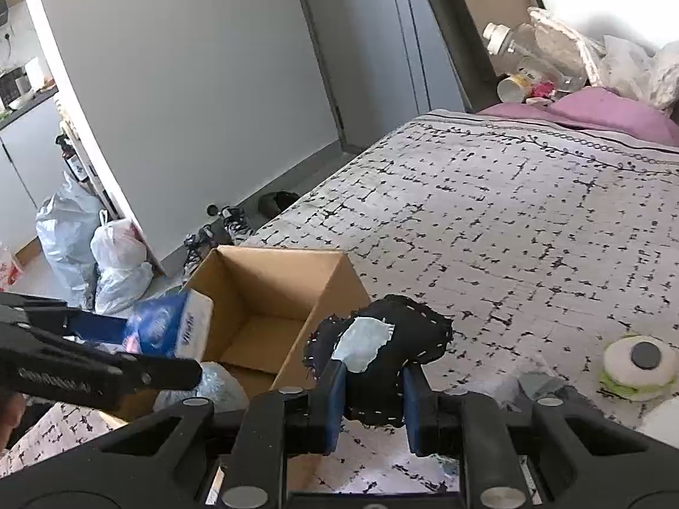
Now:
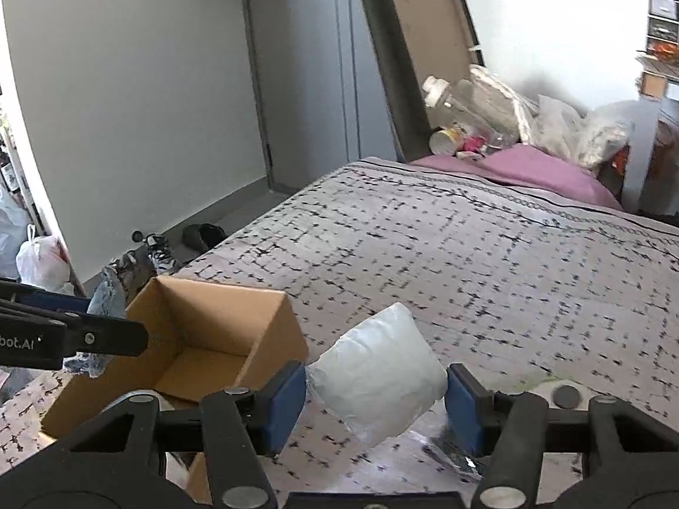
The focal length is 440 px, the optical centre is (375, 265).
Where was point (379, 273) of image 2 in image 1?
[450, 227]
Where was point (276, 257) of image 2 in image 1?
[344, 218]
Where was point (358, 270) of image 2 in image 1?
[428, 225]
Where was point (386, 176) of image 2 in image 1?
[453, 127]
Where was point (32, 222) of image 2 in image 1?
[104, 208]
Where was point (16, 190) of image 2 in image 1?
[85, 179]
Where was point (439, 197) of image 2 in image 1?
[509, 145]
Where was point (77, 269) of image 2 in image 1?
[153, 248]
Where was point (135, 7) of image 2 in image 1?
out of view
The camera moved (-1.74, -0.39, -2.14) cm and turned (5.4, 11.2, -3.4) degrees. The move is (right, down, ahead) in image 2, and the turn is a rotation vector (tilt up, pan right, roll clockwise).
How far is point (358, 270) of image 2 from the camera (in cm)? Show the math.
In image 1: (428, 225)
Lens distortion: small
Corrected for the turn = (428, 225) rotated by (-5.4, -11.2, 3.4) degrees = (343, 267)
Parallax in x = 343 − 358 = -15 px
Pixels from centre = 343 − 375 = -32 px
Depth = (focal length × move right − pixels from centre × move ahead) ÷ parallax = (440 × (-1.74) − (-32) × (-2.14)) ÷ (-15) = (-765.6 − 68.48) ÷ (-15) = -834.08 ÷ (-15) = 55.6 cm
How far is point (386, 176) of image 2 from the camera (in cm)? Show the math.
In image 1: (453, 127)
Lens distortion: too large to triangulate
Depth by eye ≈ 76.2 cm
